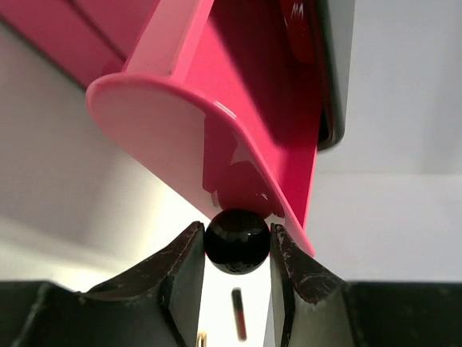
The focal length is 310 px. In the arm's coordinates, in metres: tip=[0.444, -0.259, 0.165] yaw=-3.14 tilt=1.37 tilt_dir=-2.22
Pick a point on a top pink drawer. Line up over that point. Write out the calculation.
Top pink drawer: pixel (239, 104)
Going straight down, the gripper lands at: (21, 221)
Error right in the image ~ 0.034 m
Error up in the image ~ 0.071 m
Image right, in the arm's axes = (cos(yaw), sin(yaw)) = (cos(-3.14), sin(-3.14)) = (-1.000, -0.002)
Image up, in the arm's axes = (-sin(yaw), cos(yaw)) = (0.002, -1.000)
Move = error right * image right + error up * image up = 0.034 * (-1.000, -0.002) + 0.071 * (0.002, -1.000) = (-0.034, -0.071) m
Goal = tip + move = (0.444, -0.259) + (-0.034, -0.071) = (0.410, -0.330) m
Distance to move = sqrt((-0.034)**2 + (-0.071)**2) = 0.079 m
Lined up to begin with (within 0.02 m)? 0.079 >= 0.02, so no
